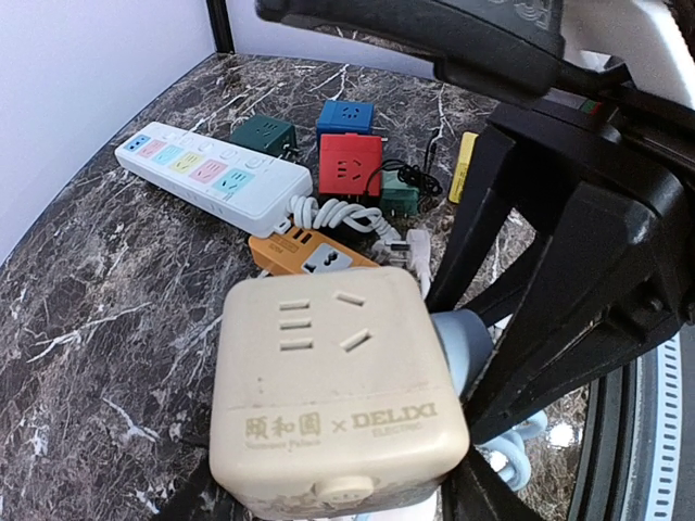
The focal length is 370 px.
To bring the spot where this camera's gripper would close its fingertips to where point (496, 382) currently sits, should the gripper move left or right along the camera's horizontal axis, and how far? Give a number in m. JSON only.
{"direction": "right", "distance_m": 0.038}

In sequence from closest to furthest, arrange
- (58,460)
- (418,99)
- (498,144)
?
(498,144)
(58,460)
(418,99)

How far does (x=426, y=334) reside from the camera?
86 mm

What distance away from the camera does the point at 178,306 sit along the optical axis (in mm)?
335

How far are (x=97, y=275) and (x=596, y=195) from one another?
1.441ft

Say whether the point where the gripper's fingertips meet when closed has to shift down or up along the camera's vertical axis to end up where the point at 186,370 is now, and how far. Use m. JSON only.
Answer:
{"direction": "down", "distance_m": 0.041}

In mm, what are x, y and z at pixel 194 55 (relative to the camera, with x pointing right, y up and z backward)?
(-298, 429, -656)

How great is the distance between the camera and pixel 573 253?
0.068 meters

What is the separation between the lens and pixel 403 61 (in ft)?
1.984

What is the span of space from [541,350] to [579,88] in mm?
63

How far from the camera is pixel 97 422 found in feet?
0.876

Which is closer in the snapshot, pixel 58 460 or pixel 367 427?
pixel 367 427

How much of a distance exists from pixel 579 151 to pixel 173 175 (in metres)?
0.389

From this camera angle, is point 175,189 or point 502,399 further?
point 175,189

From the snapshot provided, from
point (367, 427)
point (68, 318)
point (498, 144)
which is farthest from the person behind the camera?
point (68, 318)

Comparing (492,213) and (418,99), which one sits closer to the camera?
(492,213)

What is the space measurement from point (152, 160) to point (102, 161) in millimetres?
157

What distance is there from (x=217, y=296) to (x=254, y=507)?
283 millimetres

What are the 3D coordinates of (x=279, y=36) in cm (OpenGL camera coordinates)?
(-12.1, 46.8, -67.1)

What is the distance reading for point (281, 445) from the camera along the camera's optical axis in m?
0.066

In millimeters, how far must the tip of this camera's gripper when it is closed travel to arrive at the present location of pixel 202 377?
240

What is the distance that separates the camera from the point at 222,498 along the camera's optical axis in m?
0.073

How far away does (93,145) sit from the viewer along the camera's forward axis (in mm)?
505

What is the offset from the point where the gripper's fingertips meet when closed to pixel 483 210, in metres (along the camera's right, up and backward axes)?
(0.040, 0.069, -0.009)

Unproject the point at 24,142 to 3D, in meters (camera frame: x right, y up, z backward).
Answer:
(-0.445, 0.169, -0.378)

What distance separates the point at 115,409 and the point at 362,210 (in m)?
0.290

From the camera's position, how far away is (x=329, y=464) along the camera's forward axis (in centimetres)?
6.4
